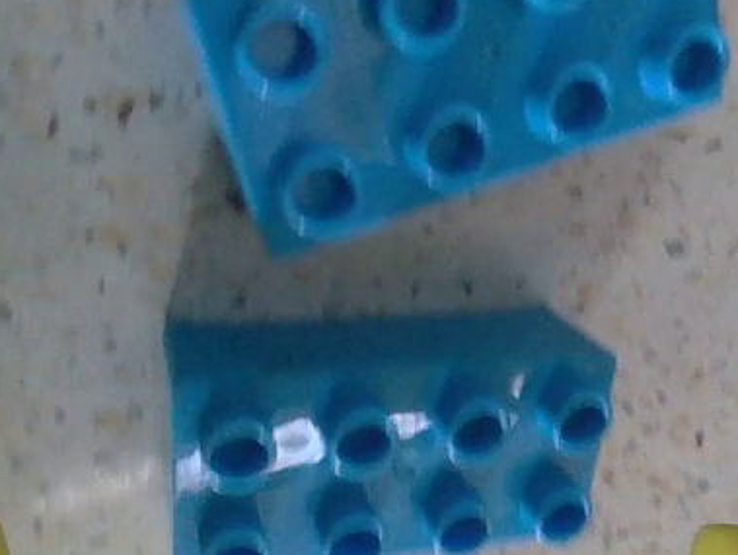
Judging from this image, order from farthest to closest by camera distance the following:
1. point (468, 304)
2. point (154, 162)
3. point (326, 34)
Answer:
1. point (468, 304)
2. point (154, 162)
3. point (326, 34)

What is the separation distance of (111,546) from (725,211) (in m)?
0.116

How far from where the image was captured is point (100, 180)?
0.324ft

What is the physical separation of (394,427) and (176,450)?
2.8cm

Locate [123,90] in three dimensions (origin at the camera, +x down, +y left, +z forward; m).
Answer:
(-0.024, 0.031, 0.096)

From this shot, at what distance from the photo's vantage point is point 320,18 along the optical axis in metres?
0.078

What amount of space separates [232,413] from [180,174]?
0.033 m

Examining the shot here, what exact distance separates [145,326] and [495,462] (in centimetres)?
5.3

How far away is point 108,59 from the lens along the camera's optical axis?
3.70 inches

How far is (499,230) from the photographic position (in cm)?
12.0

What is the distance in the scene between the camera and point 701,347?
0.141 m

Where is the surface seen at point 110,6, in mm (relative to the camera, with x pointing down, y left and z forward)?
(-33, 32, 92)

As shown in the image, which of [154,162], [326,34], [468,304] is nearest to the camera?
[326,34]

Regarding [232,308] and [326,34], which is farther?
[232,308]

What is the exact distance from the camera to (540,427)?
10.9cm

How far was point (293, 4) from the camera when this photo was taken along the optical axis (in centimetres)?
7.7

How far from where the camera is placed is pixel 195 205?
0.340ft

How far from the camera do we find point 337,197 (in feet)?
0.283

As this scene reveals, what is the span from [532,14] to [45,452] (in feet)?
0.293

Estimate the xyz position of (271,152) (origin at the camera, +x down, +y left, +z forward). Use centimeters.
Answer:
(-1.4, 1.1, 8.4)

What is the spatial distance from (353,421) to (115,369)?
0.122 ft

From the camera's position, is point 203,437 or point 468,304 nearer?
point 203,437

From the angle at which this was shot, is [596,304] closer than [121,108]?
No
